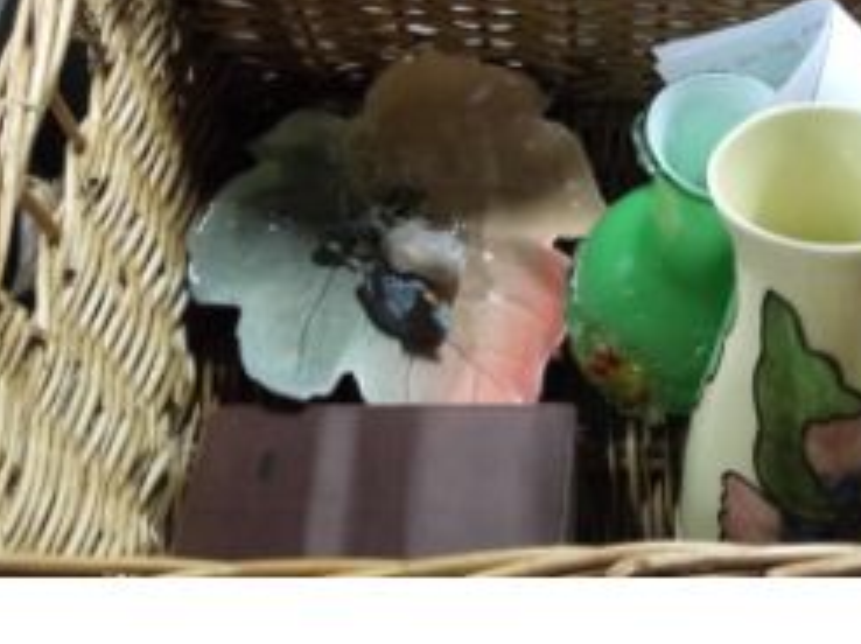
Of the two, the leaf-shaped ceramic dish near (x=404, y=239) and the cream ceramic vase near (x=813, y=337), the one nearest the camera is the cream ceramic vase.
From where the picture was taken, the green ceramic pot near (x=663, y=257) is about 94.0 centimetres away.
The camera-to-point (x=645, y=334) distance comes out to 95.6 centimetres.
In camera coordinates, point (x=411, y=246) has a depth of 105.9 centimetres.
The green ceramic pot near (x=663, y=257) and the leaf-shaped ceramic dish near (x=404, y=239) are 17.2 centimetres apart.
